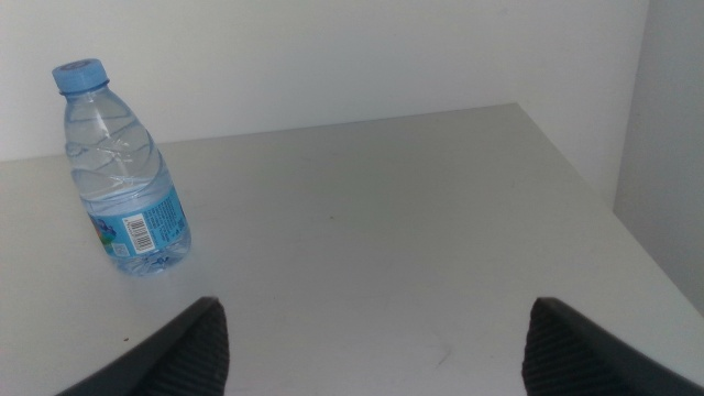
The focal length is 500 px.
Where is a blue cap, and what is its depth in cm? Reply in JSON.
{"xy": [79, 76], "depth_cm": 33.0}
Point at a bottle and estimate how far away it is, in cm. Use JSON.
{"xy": [121, 175], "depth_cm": 35.7}
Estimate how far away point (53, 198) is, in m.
0.53
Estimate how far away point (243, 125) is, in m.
0.62
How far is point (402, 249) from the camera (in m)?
0.39
